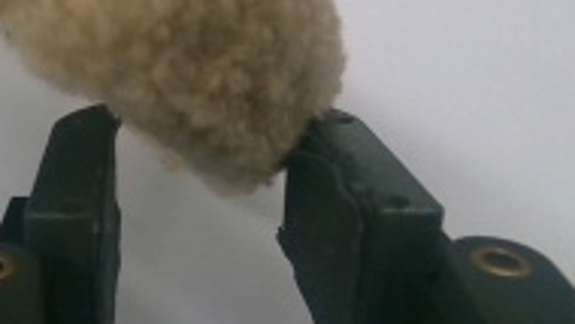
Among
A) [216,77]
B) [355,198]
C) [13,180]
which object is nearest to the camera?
[216,77]

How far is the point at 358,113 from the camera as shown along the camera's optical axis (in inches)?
7.08

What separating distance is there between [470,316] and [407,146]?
0.366 ft

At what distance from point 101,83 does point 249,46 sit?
14mm

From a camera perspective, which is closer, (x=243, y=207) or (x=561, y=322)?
(x=561, y=322)

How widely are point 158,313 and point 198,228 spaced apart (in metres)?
0.022

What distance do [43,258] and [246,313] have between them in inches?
3.52

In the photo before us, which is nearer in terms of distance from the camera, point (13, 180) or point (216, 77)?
point (216, 77)

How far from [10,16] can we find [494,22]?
0.549 feet

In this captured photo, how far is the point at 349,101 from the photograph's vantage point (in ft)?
0.593

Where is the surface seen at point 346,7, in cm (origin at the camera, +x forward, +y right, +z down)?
(19.2, 1.6, -4.4)

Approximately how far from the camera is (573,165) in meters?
0.186

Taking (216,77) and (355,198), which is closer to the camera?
(216,77)

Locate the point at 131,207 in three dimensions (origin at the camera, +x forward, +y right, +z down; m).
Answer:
(0.158, -0.038, 0.011)

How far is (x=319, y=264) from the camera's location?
0.286 feet

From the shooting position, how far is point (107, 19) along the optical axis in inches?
2.27

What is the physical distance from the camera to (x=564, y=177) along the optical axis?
18.4cm

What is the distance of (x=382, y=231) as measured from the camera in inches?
2.97

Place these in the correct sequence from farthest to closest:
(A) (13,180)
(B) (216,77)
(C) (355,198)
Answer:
(A) (13,180)
(C) (355,198)
(B) (216,77)

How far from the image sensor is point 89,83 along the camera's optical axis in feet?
0.201

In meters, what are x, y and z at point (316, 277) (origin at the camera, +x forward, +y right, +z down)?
(0.089, 0.003, 0.015)

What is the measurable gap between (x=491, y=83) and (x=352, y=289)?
127mm

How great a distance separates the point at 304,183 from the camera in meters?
0.090
